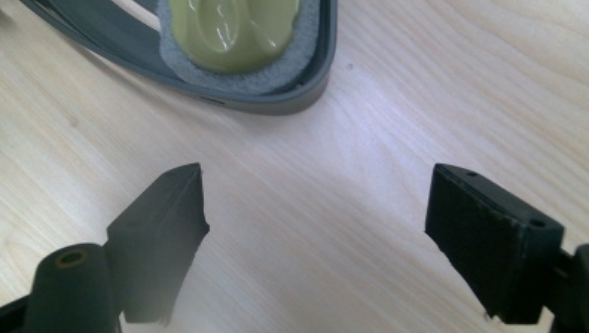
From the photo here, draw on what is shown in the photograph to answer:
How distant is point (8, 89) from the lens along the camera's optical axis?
0.611 feet

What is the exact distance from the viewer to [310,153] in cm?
18.1

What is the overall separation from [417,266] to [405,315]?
0.093ft

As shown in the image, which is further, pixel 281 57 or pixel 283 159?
pixel 283 159

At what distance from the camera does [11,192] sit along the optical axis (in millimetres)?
187

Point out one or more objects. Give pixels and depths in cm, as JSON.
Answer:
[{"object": "green soap", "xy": [231, 21], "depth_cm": 13.7}]

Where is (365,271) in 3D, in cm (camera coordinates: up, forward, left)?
(-5.9, 18.1, -3.9)

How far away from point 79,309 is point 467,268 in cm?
8.6

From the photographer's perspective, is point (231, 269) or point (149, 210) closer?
point (149, 210)

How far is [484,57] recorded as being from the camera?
0.18m

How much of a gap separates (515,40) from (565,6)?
3.1cm

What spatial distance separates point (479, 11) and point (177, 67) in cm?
16.3

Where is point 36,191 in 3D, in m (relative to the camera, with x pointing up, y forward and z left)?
(-0.015, 0.186, 0.153)

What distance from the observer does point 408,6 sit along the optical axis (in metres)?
0.18

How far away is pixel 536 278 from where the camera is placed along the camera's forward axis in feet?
0.23

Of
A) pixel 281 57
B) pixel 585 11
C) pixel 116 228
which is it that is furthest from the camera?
pixel 585 11

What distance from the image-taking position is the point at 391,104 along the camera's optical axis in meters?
0.18

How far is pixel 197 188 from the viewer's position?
0.09m
